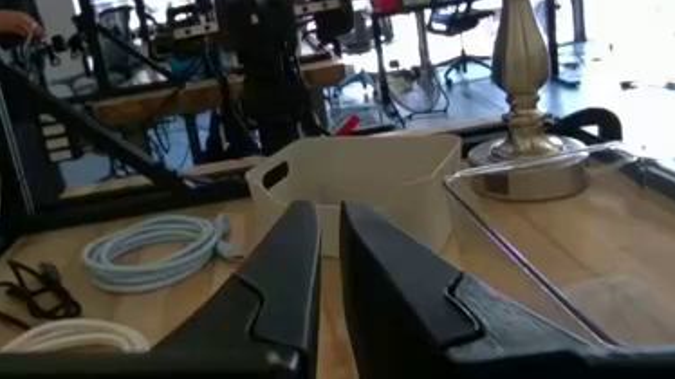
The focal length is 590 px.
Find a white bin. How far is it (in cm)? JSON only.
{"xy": [385, 172], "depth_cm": 64.1}
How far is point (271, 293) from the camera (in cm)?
7.0
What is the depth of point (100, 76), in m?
2.040
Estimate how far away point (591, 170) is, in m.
0.631
